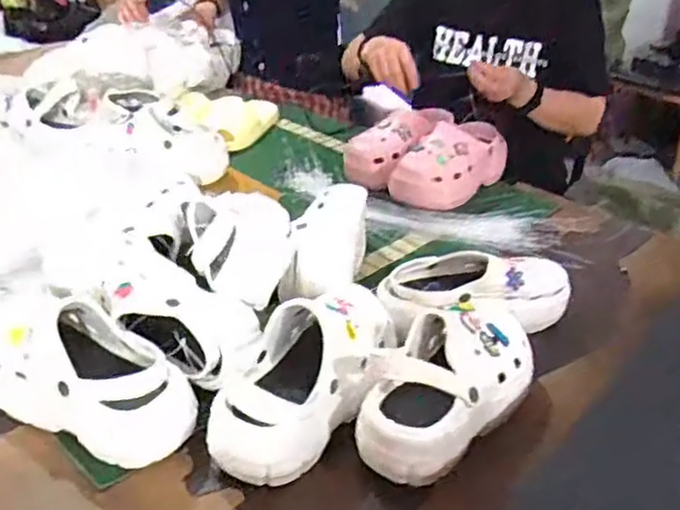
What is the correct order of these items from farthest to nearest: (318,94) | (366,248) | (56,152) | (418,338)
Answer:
(318,94)
(56,152)
(366,248)
(418,338)

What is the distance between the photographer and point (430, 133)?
1.15 meters

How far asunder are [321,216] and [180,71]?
2.264ft

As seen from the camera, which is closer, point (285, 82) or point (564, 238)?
point (564, 238)

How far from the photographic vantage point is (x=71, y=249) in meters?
0.83

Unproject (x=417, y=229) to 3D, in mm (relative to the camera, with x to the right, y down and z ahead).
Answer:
(122, -39, 1060)

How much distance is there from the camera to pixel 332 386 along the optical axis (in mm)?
629

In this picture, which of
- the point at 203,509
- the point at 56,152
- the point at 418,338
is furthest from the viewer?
the point at 56,152

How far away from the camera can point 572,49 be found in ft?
4.20

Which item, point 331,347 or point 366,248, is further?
point 366,248

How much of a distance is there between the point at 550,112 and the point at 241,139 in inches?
22.98

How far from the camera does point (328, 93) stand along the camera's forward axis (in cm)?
177.9

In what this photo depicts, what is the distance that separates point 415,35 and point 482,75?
1.014ft

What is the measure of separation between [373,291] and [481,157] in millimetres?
431

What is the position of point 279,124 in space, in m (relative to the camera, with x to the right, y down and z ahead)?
(-0.120, -0.259, 1.367)

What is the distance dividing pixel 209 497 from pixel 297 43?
1394 mm

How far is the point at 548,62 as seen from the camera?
4.284ft

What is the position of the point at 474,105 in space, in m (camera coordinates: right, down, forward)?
(0.242, -0.268, 1.225)

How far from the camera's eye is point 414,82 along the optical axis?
1219 mm

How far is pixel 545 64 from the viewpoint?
1306mm

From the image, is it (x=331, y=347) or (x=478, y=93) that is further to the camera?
(x=478, y=93)

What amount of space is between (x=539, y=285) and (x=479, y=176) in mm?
349

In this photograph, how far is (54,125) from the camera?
4.032ft
